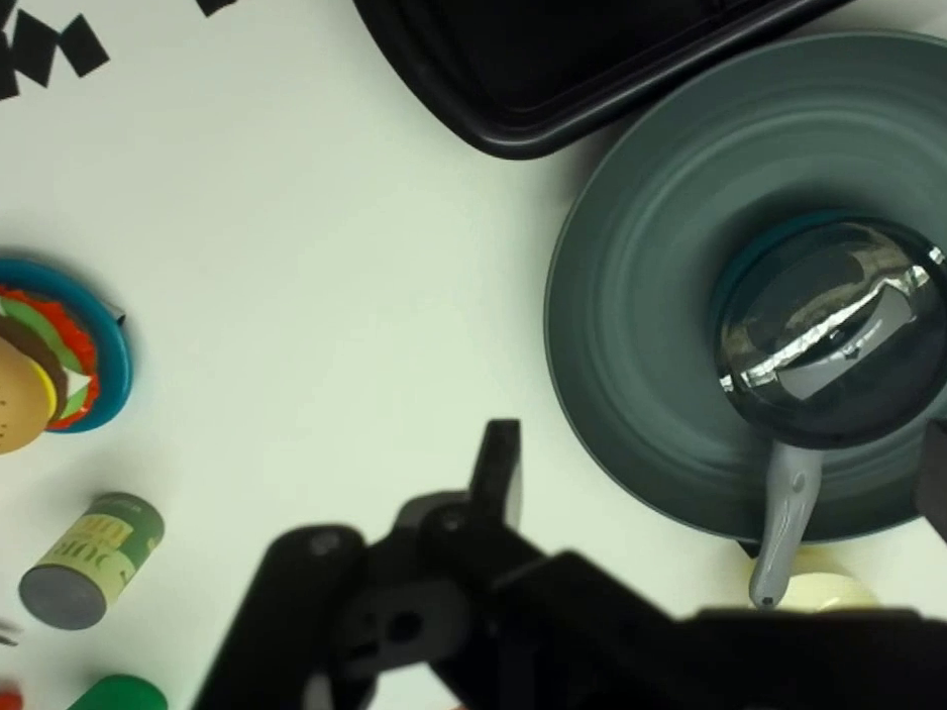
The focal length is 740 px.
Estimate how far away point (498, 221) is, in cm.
35.7
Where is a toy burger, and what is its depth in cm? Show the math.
Location: (25, 344)
Edge pixels: (27, 262), (27, 443)
Span in pixels = 443 - 262 = 181 px
Physical span ~ 8.8 cm
Depth = focal length * physical span / span in pixels = 740 * 8.8 / 181 = 36.0 cm
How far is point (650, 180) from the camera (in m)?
0.336
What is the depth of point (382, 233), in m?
0.360
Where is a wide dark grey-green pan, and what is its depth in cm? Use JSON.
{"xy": [881, 125], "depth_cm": 32.9}
